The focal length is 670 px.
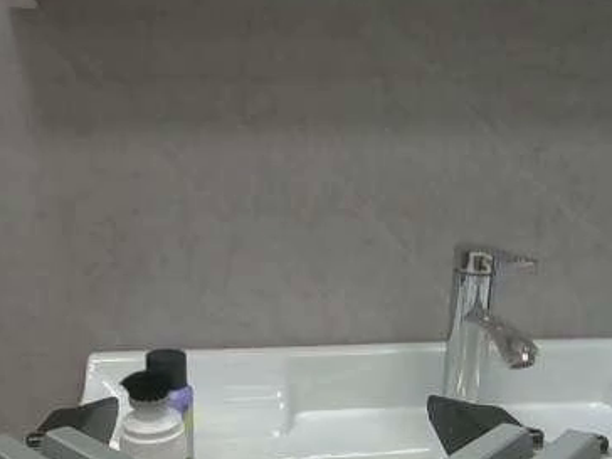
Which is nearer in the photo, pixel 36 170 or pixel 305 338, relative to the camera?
pixel 36 170

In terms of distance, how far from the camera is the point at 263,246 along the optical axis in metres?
0.70

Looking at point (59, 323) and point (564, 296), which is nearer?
point (59, 323)

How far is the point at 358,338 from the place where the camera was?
2.399 ft

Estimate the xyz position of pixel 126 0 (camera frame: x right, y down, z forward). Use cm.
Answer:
(-17.6, -22.5, 64.4)

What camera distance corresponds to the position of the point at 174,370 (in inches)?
19.96

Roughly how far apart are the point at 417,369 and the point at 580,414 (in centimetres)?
18.2

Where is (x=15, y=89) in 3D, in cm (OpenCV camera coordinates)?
(-28.9, -14.0, 63.9)

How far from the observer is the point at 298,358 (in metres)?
0.69

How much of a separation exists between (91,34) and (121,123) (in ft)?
0.30

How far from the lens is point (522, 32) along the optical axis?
0.71 meters

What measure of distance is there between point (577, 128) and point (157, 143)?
448 millimetres

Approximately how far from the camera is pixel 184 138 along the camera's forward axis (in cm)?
67.2

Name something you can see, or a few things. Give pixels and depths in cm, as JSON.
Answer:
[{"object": "bottles", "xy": [157, 409], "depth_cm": 42.0}]

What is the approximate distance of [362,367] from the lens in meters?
0.70

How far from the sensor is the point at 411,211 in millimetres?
721

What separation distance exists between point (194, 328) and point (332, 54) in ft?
1.05

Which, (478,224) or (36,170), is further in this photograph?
(478,224)
